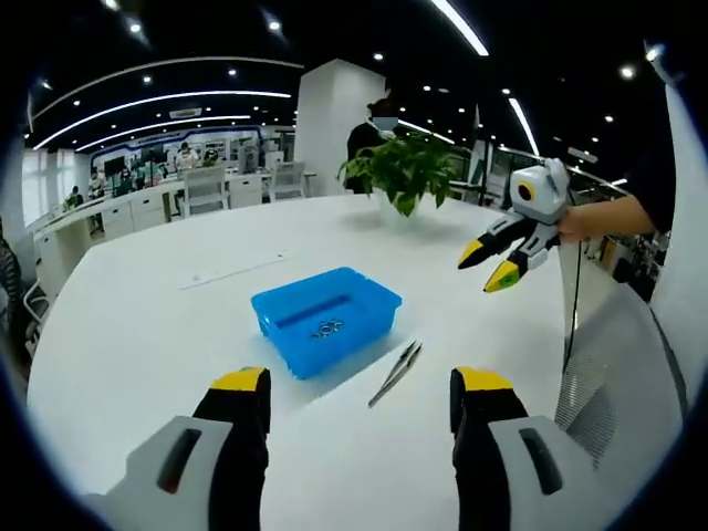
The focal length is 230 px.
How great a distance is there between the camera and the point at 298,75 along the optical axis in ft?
10.307

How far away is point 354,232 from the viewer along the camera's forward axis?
706 millimetres

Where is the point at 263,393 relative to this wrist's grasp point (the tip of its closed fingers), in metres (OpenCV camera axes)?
(-0.047, 0.000, -0.026)

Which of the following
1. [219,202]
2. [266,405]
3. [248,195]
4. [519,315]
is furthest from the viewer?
[248,195]

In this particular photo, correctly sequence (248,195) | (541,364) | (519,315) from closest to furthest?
(541,364), (519,315), (248,195)

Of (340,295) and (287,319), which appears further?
(340,295)

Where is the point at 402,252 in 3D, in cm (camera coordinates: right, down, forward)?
(11.1, -3.3, 59.3)

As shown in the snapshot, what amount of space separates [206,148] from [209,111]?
1003 millimetres

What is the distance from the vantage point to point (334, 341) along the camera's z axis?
0.240 metres

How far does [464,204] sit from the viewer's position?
1.624 m

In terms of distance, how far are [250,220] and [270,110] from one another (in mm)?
5517

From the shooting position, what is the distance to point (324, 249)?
56.7cm

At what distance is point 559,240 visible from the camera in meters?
0.224

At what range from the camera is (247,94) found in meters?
3.580

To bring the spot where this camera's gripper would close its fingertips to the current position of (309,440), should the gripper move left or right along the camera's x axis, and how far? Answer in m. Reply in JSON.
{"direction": "left", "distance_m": 0.049}

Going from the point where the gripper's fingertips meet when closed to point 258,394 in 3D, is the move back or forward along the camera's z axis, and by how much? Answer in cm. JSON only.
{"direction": "back", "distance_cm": 3.3}

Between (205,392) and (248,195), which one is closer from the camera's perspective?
(205,392)

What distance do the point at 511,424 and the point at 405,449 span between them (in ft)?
0.530

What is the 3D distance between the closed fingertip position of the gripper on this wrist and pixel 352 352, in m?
0.171

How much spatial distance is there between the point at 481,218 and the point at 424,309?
1.067m

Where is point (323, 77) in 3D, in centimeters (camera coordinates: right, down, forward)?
(-52.5, -279.7, 262.2)

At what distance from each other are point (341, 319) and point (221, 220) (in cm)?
67.9

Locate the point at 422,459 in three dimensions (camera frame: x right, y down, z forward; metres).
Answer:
(0.057, 0.176, 0.152)

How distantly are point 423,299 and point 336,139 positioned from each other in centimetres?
312.8

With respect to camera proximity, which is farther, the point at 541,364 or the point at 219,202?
the point at 219,202

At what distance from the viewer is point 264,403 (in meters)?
0.087

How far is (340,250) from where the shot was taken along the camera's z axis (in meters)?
0.570
